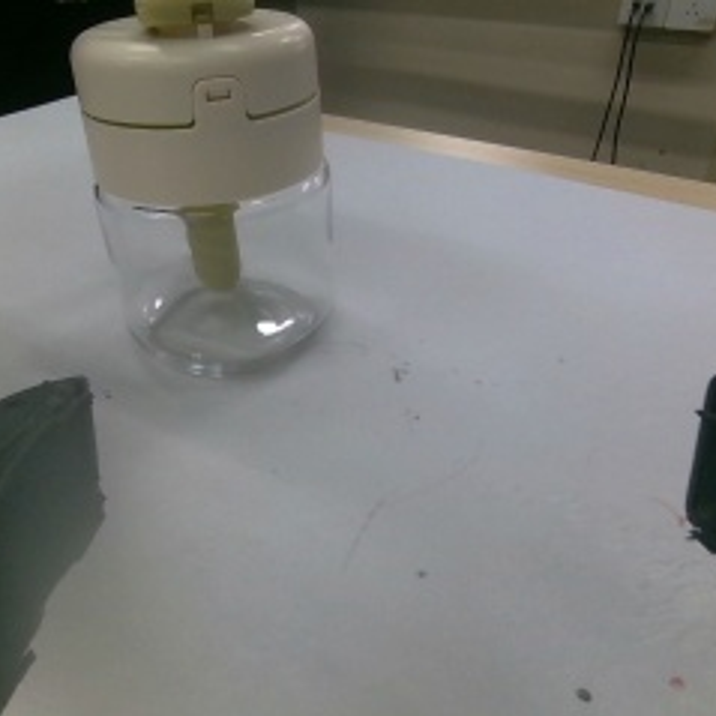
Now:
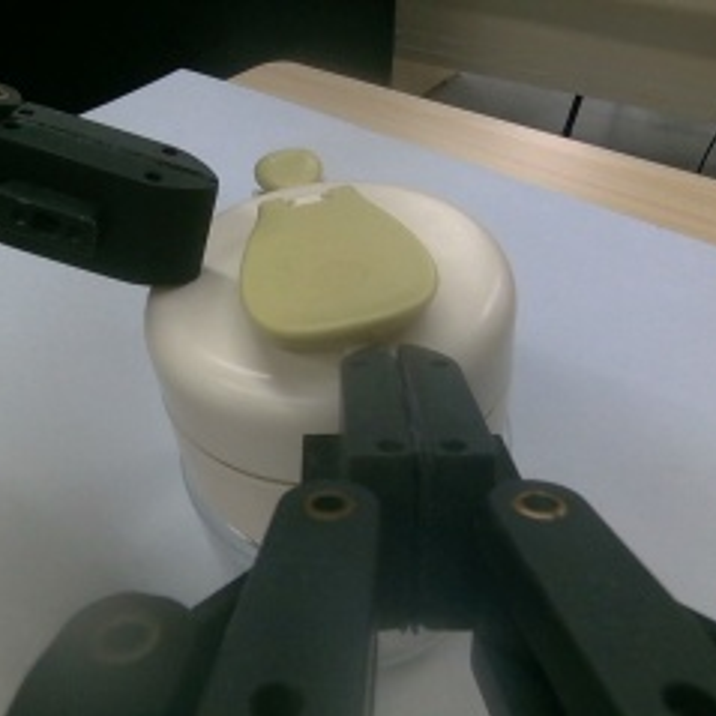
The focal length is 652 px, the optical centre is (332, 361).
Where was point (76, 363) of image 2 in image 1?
[8, 247]
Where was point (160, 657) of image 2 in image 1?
on the gripper
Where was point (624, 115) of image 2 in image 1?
hidden
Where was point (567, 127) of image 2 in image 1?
hidden
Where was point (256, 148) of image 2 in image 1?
hidden
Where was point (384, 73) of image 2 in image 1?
hidden
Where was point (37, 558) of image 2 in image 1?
out of view
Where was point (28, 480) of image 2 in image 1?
out of view
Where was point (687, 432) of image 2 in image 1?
[492, 260]
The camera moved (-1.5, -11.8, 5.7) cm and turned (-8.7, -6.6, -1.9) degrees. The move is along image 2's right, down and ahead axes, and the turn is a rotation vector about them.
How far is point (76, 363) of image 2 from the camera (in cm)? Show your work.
Same point in image 1: (8, 247)
Lens distortion: small
Without the rotation = (8, 247) rotated by (8.7, 6.6, 1.9) degrees = (92, 140)
Parallax in y = 140 - 363 = -223 px
Pixels from centre = 140 - 361 = -221 px
Depth = (focal length * move down - pixels from centre * move ahead) / parallax = (652 * (-11.8) - (-221) * 5.7) / (-223) = (-7693.6 - (-1259.7)) / (-223) = -6433.9 / (-223) = 28.9 cm
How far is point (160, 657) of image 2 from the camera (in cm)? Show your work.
Same point in image 1: it moves with the camera, so can't triangulate
Depth ≈ 4.1 cm
